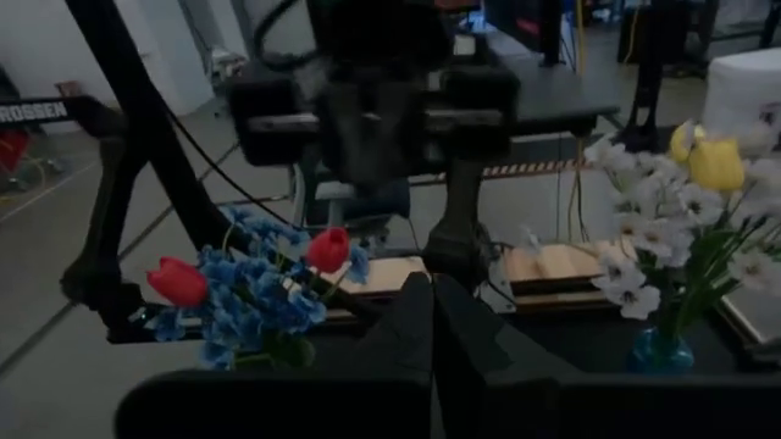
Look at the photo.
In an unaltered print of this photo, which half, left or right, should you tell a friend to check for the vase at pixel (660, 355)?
Right

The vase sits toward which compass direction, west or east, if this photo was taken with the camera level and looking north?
East

